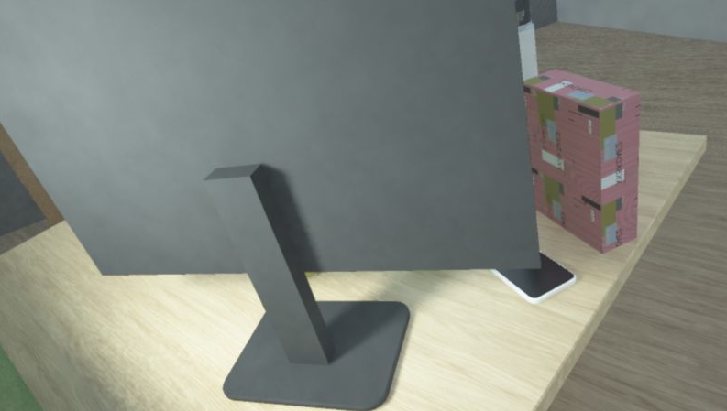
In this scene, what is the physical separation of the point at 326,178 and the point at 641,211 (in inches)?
19.68

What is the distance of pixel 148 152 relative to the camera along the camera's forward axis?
0.55 meters

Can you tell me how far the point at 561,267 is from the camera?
66.7cm

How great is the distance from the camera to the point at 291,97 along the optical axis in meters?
0.46

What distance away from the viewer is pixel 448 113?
42.6 centimetres

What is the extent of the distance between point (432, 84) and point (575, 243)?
411mm

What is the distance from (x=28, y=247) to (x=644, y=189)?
4.175 ft

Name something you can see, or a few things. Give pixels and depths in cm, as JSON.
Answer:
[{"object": "box", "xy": [585, 156], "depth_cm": 63.2}, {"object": "monitor", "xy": [281, 146], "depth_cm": 49.3}]

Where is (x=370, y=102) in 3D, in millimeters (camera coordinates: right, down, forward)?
(6, -89, 441)

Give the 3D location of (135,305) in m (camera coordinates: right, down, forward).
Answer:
(-0.385, 0.169, 0.864)

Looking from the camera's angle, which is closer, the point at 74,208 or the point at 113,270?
the point at 74,208

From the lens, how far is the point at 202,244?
23.80 inches

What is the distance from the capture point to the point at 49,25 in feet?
1.60

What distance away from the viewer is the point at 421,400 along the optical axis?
55.9 centimetres

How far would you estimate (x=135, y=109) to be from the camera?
1.698ft

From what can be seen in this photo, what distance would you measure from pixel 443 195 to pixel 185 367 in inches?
17.95

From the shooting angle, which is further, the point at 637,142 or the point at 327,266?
the point at 637,142

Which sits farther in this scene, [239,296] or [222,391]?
[239,296]
